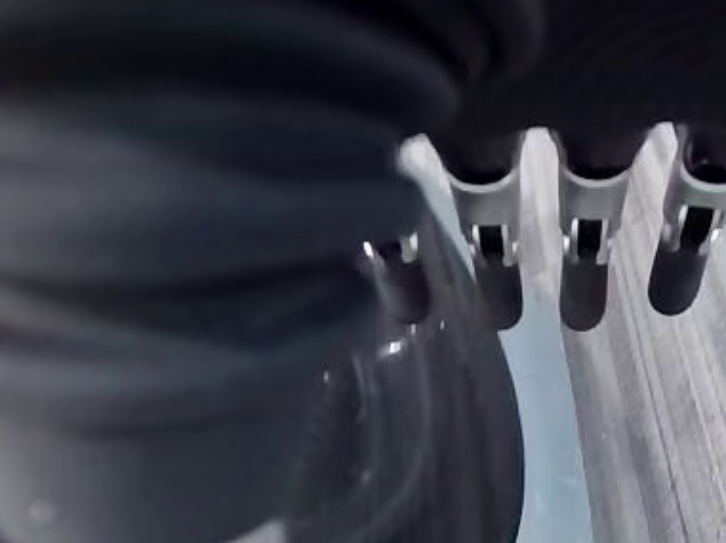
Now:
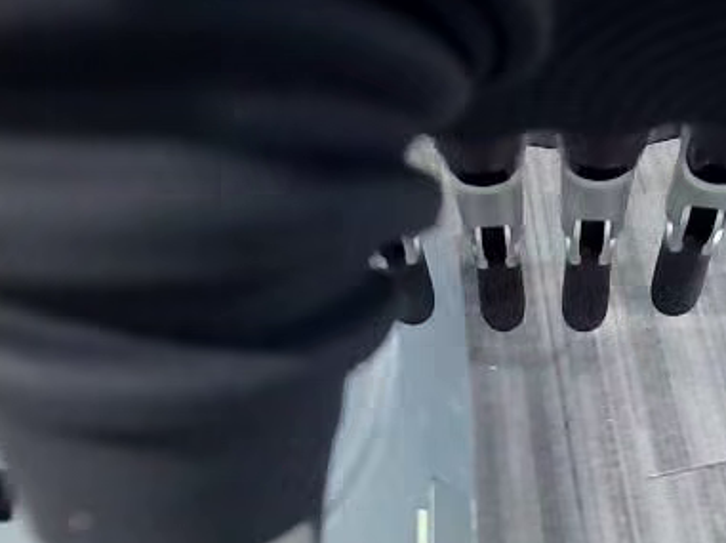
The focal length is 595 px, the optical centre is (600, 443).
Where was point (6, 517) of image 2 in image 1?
out of view
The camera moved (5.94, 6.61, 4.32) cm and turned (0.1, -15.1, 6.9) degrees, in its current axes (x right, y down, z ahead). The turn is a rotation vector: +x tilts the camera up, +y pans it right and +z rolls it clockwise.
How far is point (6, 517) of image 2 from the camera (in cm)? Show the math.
Same point in image 1: out of view, so can't triangulate
Estimated depth ≈ 44.8 cm
